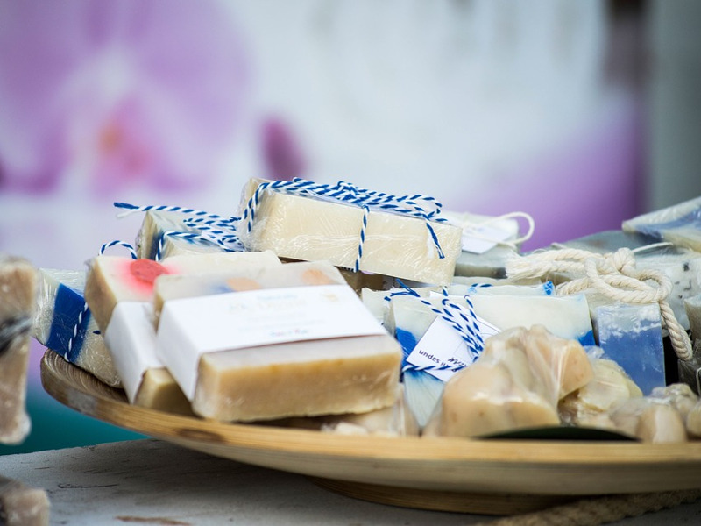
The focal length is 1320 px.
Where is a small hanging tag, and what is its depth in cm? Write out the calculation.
Position in the image: (446, 349)
Endpoints: (411, 364), (495, 327)
Size in the image = √((495 − 411)² + (364 − 327)²) = 92 px
Physical size ≈ 3.2 cm
Distance = focal length × physical size ÷ size in the image = 1320 × 3.2 ÷ 92 = 45.9 cm
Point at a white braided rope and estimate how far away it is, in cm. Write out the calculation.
Position in the image: (608, 283)
Endpoints: (513, 257), (690, 339)
Size in the image = √((690 − 513)² + (339 − 257)²) = 195 px
Physical size ≈ 7.4 cm
Distance = focal length × physical size ÷ size in the image = 1320 × 7.4 ÷ 195 = 50.1 cm
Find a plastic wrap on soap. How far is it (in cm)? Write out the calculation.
Position in the image: (344, 236)
Endpoints: (241, 213), (456, 257)
Size in the image = √((456 − 241)² + (257 − 213)²) = 219 px
Physical size ≈ 8.3 cm
Distance = focal length × physical size ÷ size in the image = 1320 × 8.3 ÷ 219 = 50.0 cm
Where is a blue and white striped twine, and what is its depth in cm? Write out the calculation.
Position in the image: (354, 198)
Endpoints: (254, 193), (443, 217)
Size in the image = √((443 − 254)² + (217 − 193)²) = 191 px
Physical size ≈ 7.5 cm
Distance = focal length × physical size ÷ size in the image = 1320 × 7.5 ÷ 191 = 51.8 cm
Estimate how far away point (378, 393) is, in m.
0.409
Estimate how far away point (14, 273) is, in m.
0.373
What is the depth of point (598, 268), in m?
0.503
